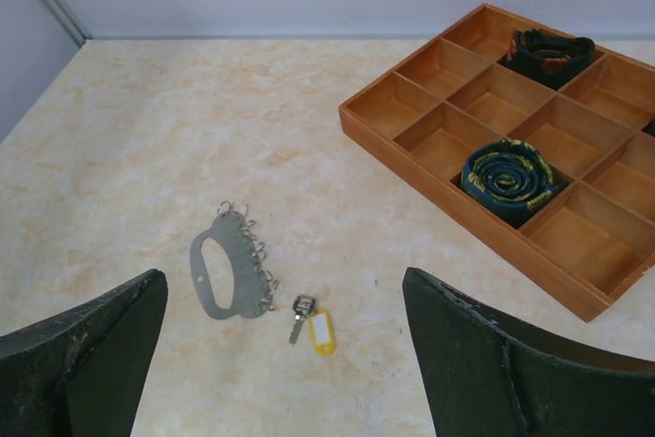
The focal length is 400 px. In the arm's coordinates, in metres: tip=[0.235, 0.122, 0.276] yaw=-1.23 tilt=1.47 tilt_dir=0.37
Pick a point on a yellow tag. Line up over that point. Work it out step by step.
Yellow tag: pixel (320, 328)
Going straight down, the gripper lands at: (357, 400)
Gap right in the picture ~ -0.031 m
Gap up in the picture ~ 0.070 m
Picture right, in the arm's axes = (cos(yaw), sin(yaw)) = (cos(-1.23), sin(-1.23)) = (0.334, -0.942)
Picture up, in the arm's axes = (-sin(yaw), cos(yaw)) = (0.942, 0.334)
Move = gap right * picture right + gap up * picture up = -0.031 * (0.334, -0.942) + 0.070 * (0.942, 0.334) = (0.056, 0.053) m
New position = tip + move = (0.235, 0.122) + (0.056, 0.053) = (0.291, 0.175) m
Length of the move = sqrt(0.056**2 + 0.053**2) = 0.077 m
Lined up before the move (within 0.02 m)? 0.077 >= 0.02, so no
